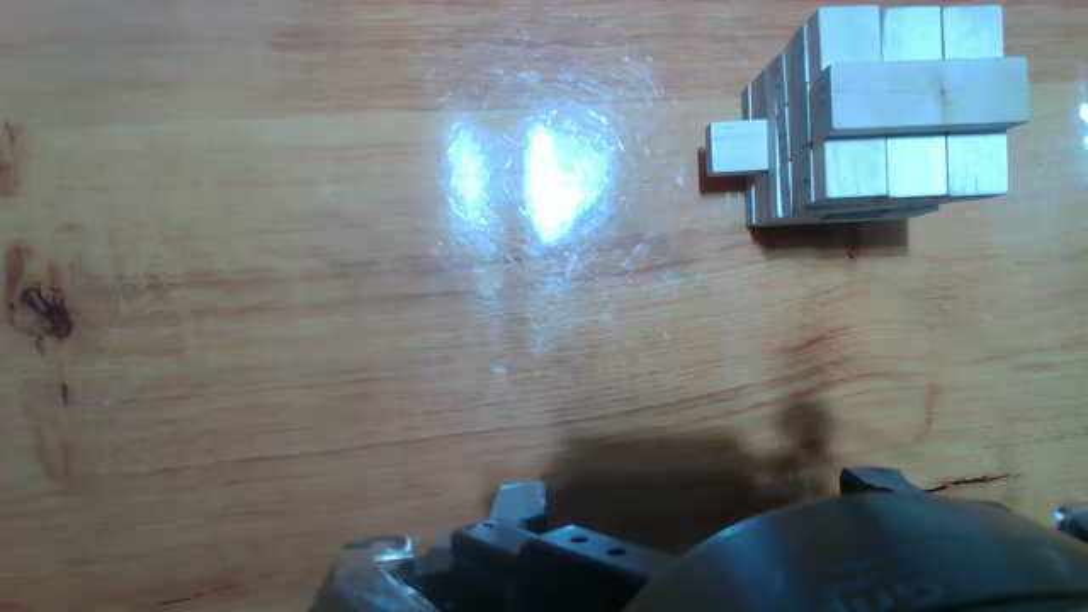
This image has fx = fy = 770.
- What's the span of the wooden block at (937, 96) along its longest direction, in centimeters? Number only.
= 7.8
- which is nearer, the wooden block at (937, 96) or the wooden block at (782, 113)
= wooden block at (937, 96)
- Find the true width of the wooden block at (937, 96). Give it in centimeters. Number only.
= 2.7
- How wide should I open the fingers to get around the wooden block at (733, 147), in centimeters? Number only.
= 3.0
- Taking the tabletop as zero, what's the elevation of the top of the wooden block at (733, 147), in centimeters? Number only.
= 4.6
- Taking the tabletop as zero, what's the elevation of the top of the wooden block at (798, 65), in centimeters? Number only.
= 9.9
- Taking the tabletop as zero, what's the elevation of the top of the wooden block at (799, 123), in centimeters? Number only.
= 10.0
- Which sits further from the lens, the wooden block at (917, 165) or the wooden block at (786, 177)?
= wooden block at (786, 177)
